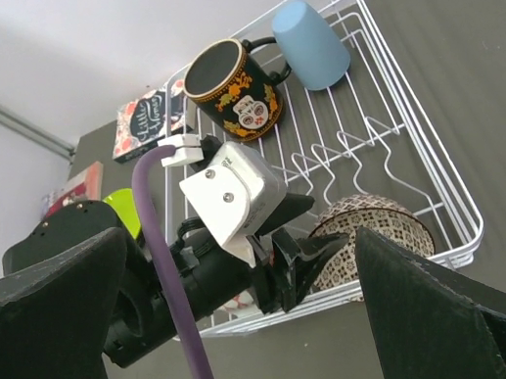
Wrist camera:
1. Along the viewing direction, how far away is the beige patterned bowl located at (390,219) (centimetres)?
Roughly 32.9 centimetres
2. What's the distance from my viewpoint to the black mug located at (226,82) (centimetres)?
Roughly 48.7 centimetres
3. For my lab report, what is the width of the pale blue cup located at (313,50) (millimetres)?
Roughly 69 millimetres
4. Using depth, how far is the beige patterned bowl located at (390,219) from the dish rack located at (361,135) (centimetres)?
Roughly 18.7 centimetres
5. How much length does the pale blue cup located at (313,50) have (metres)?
Roughly 0.120 metres
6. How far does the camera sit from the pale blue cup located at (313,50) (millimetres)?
Roughly 491 millimetres
